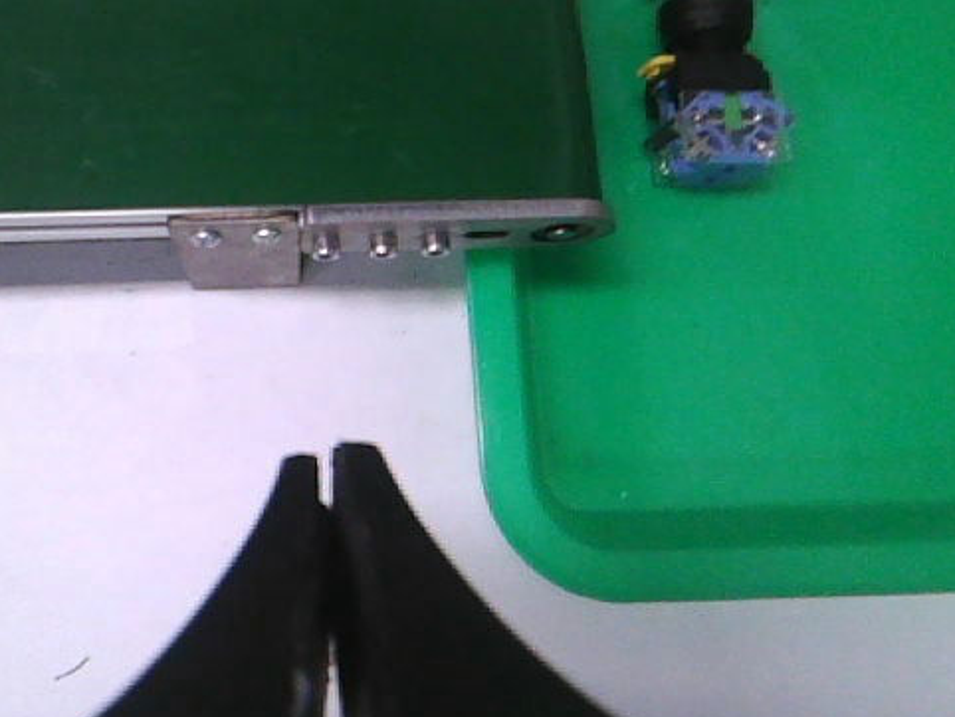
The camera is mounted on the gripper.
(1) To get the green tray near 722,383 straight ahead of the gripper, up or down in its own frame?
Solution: down
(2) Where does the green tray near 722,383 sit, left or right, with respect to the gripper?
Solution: right
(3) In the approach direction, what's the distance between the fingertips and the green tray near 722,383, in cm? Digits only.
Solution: 16.3
